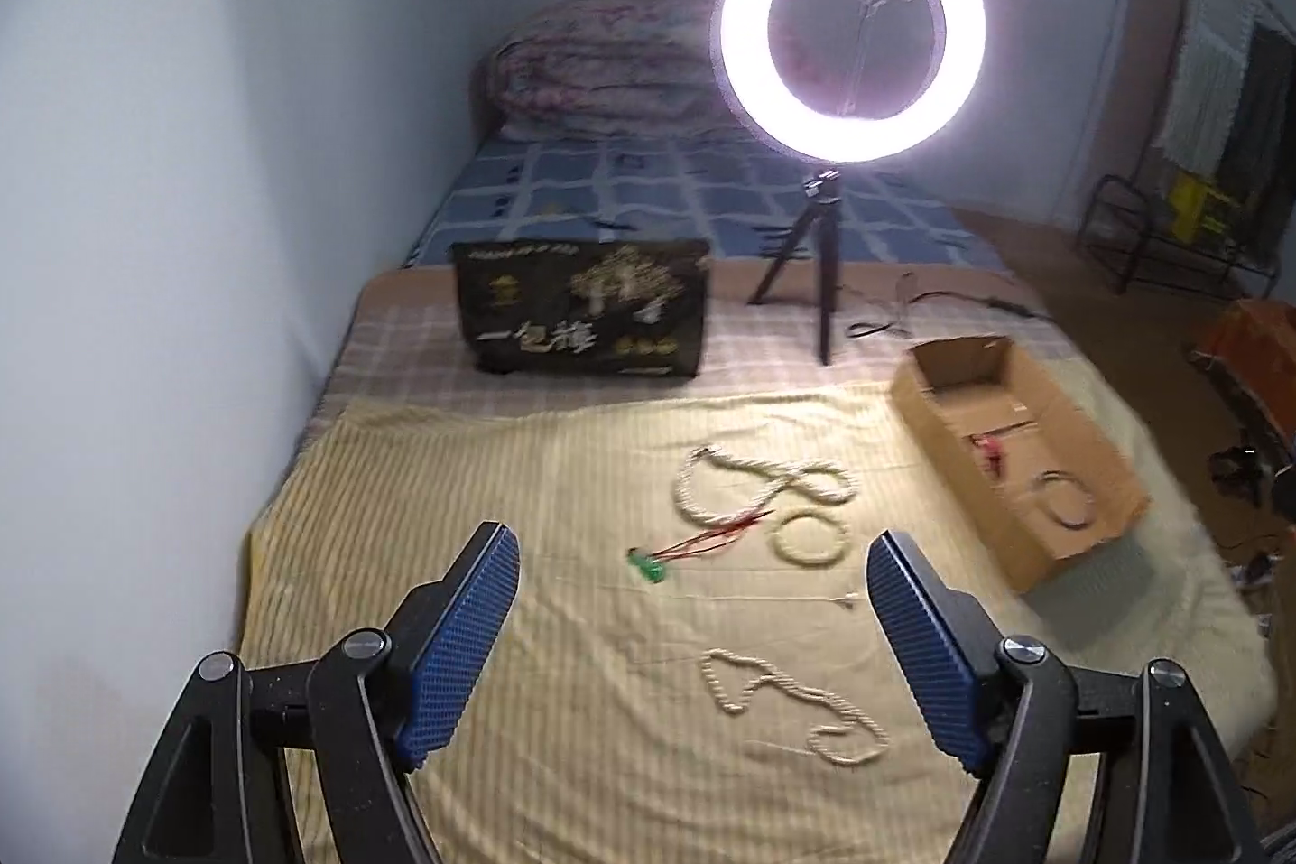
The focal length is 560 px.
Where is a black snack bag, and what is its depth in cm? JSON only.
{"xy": [587, 308], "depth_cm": 50.5}
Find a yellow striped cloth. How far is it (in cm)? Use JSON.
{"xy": [607, 818], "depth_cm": 25.7}
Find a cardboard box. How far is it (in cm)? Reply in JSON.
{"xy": [974, 385], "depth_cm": 56.8}
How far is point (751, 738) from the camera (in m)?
0.304
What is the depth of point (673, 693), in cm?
32.6
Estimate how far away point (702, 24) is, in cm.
101.7
